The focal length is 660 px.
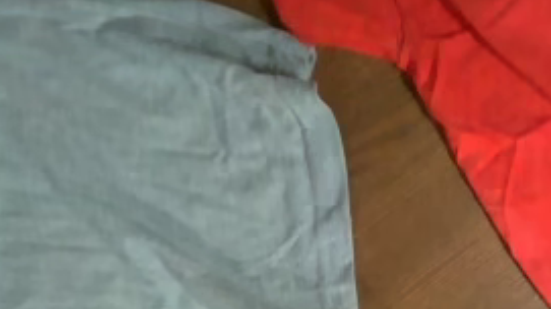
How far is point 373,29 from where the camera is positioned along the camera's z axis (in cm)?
36.5

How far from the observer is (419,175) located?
0.371 m

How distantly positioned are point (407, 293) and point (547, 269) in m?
0.084

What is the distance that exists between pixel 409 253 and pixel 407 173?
4.6cm

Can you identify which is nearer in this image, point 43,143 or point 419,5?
point 419,5

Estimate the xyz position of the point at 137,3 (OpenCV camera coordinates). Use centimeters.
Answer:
(-7.3, -8.1, 38.5)

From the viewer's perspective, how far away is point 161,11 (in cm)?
38.3

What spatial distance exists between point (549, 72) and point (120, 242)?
260 millimetres

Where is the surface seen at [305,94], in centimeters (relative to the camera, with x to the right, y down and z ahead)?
(1.8, -3.3, 37.5)

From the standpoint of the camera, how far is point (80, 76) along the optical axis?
0.390 meters

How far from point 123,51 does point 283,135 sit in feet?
0.322

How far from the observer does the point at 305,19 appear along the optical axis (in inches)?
14.46

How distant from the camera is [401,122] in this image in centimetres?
37.1

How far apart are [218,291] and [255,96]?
0.114m

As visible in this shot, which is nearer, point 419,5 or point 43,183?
point 419,5

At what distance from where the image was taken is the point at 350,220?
37.7 cm

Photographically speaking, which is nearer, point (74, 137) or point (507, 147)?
point (507, 147)

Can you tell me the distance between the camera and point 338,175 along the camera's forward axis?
0.376 metres

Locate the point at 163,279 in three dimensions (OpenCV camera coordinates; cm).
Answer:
(-6.3, 7.2, 39.1)

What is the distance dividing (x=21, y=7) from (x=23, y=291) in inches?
6.24

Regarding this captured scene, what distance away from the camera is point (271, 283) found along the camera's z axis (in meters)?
0.383
